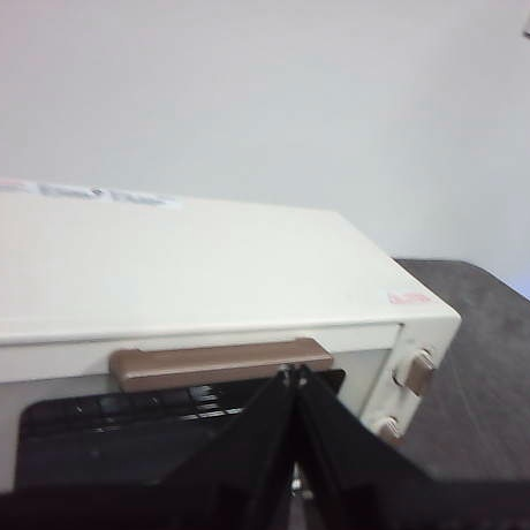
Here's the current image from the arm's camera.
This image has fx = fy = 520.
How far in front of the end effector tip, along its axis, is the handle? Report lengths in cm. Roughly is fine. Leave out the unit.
15
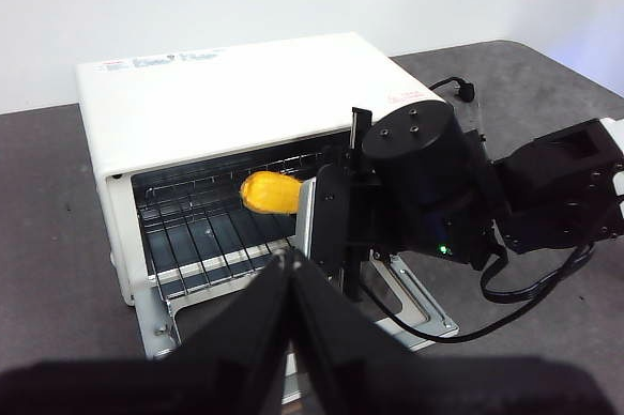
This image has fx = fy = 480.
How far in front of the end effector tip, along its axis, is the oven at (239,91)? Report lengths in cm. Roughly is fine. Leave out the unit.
39
